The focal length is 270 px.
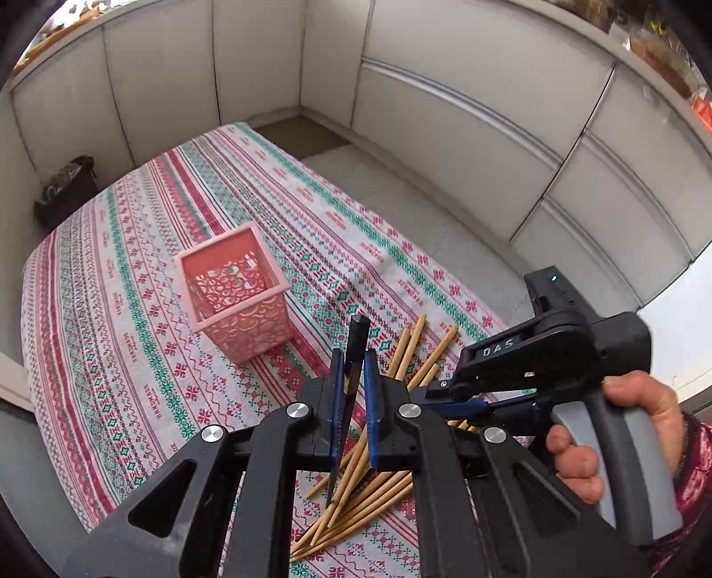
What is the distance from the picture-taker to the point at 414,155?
32.57 inches

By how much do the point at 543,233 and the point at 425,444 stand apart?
773 mm

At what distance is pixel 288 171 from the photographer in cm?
41.6

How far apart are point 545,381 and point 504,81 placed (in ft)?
2.316

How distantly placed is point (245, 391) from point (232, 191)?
299 mm

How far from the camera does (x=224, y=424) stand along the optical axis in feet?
0.707

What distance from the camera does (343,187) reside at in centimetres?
89.2

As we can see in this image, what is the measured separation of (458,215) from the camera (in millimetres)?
853

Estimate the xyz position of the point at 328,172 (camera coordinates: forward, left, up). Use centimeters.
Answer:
(92.7, 10.2, 43.0)

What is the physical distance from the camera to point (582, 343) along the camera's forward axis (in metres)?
0.096

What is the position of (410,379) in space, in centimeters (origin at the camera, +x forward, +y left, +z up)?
(26.5, -5.5, -8.9)

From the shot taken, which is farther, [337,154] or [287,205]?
[337,154]

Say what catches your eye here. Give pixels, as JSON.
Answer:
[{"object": "dark bag", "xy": [66, 195]}, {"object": "pink perforated holder", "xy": [236, 293]}, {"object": "black chopstick", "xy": [356, 342]}]

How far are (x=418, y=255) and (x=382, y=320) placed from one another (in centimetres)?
11.0

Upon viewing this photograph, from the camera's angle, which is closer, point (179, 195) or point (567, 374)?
point (567, 374)

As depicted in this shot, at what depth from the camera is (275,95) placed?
96.6 cm

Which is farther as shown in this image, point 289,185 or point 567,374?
point 289,185

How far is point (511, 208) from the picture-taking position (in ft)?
2.183
